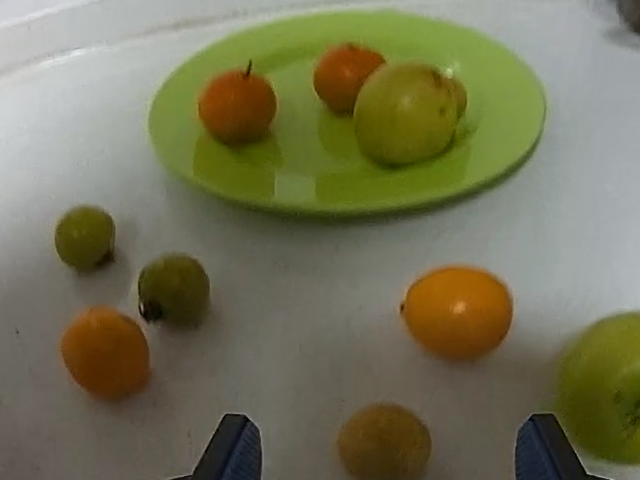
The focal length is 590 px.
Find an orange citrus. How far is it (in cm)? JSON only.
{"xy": [456, 310], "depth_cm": 19.6}
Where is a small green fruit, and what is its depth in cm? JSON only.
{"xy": [174, 285], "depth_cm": 21.0}
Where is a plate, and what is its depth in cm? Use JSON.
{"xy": [308, 168], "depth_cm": 28.7}
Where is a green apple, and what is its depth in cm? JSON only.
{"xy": [631, 397], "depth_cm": 15.7}
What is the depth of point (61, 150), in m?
0.315
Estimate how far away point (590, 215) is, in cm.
27.1
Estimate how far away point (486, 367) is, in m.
0.210
